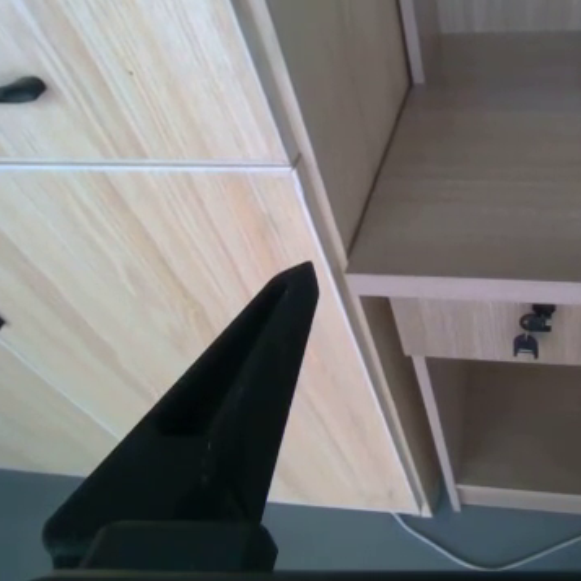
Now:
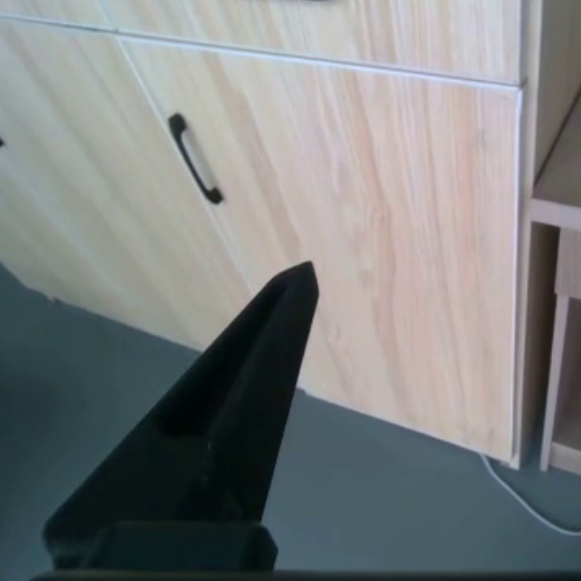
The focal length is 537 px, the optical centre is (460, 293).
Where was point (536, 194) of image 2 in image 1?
[349, 268]
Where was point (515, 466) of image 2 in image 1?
[427, 514]
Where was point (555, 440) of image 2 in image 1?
[459, 482]
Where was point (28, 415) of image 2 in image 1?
out of view
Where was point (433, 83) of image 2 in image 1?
[197, 174]
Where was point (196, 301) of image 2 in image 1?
[22, 427]
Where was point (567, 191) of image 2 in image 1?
[382, 258]
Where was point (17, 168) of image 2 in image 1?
out of view
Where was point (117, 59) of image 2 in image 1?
out of view
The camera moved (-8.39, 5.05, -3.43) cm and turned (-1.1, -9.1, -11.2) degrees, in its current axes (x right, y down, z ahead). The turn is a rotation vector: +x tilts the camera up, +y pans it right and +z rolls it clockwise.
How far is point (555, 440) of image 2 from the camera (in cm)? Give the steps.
Match in image 1: (459, 482)
Lens distortion: small
Corrected for the turn = (459, 482) rotated by (1.1, 9.1, 11.2) degrees = (508, 476)
Shift in x = 508 - 555 = -47 px
Pixels from centre = 508 - 460 = 48 px
Depth = (focal length * move right - pixels from centre * move ahead) / shift = (537 * (-8.39) - 48 * (-3.43)) / (-47) = (-4505.43 - (-164.64)) / (-47) = -4340.79 / (-47) = 92.4 cm
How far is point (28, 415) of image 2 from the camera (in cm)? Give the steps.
Match in image 1: out of view, so can't triangulate
Depth by eye: about 107.7 cm
